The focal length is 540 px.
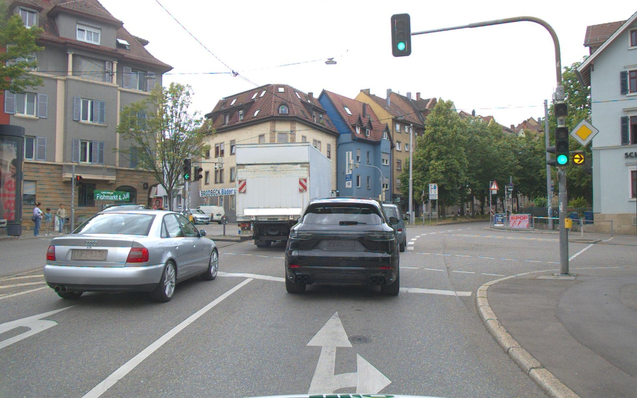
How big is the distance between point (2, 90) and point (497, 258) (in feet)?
61.5

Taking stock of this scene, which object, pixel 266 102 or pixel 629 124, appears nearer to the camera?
pixel 629 124

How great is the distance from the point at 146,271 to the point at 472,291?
18.0 ft

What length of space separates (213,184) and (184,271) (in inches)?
2408

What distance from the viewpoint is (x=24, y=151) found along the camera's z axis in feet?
81.1

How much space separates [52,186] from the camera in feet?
139

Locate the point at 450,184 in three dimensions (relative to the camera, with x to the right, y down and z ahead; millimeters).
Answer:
(13372, -1131, 56680)

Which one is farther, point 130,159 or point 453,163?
point 453,163

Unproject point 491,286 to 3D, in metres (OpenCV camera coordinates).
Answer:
(2.98, 1.54, 9.53)

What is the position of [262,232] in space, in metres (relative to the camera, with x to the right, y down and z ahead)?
(-2.05, 1.17, 18.02)

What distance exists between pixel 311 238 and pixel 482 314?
2.77 metres

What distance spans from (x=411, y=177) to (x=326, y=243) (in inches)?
1906

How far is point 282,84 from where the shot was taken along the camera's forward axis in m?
64.5

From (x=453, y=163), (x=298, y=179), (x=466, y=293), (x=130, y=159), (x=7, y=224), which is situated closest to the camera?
(x=466, y=293)

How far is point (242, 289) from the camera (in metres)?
9.58

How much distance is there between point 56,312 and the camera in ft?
23.4

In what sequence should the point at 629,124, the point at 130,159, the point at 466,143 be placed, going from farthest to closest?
1. the point at 466,143
2. the point at 130,159
3. the point at 629,124

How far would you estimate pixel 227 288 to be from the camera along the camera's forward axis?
971cm

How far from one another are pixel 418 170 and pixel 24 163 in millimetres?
41276

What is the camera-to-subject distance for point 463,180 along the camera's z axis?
2214 inches

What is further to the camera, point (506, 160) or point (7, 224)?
point (506, 160)

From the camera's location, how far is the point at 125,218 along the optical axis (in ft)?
28.5

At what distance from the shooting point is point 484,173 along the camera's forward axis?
62977 millimetres
